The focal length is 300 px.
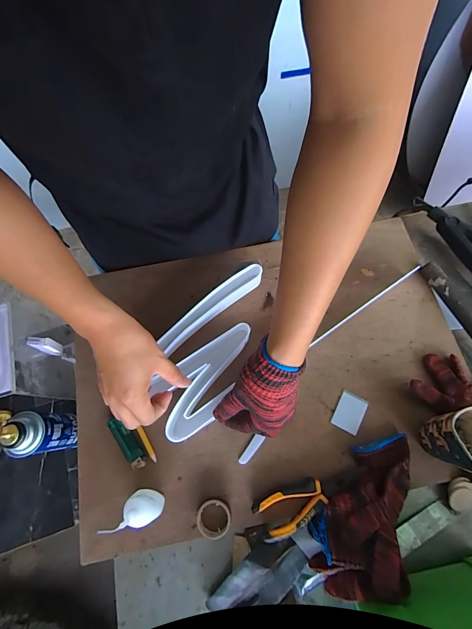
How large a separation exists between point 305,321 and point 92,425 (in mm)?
352

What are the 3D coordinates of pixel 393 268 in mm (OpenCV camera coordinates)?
(273, -80, 516)

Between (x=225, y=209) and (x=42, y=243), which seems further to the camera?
(x=225, y=209)

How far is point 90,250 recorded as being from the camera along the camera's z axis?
0.53m

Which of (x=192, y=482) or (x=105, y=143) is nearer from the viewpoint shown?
(x=105, y=143)

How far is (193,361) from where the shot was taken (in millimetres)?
431

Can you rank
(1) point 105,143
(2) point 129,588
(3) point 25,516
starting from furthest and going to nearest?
(3) point 25,516, (2) point 129,588, (1) point 105,143

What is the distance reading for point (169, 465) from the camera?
42.3cm

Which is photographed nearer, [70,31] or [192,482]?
[70,31]

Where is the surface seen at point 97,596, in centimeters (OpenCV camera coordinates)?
(-43.8, 88.9, 93.8)

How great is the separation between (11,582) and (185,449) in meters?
1.10

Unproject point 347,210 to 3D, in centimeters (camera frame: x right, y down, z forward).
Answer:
(9.8, -9.1, 26.1)

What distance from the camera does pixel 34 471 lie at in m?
0.60

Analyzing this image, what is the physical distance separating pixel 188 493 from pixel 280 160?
22.17 inches

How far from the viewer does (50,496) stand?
57.6 cm

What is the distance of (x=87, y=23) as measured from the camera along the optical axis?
16.3 cm

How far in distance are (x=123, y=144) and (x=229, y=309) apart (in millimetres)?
295

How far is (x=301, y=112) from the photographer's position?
1.658 ft

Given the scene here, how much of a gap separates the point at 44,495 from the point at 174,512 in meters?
0.34

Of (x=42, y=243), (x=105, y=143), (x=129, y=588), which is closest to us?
(x=105, y=143)

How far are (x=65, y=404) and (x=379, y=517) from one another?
62.6cm

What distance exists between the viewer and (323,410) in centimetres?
44.6

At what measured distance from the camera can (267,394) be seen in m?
0.34
